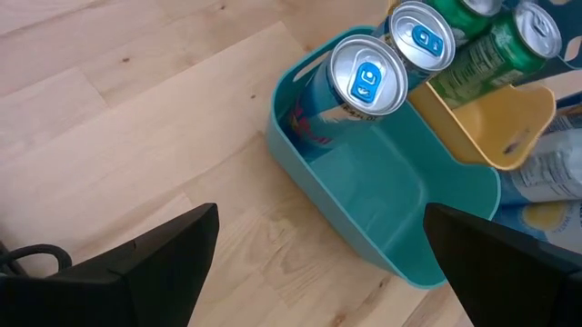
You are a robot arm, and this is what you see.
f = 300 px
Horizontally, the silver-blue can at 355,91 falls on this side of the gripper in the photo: right
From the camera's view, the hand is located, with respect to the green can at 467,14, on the left.
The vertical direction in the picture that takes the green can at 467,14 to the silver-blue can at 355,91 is down.
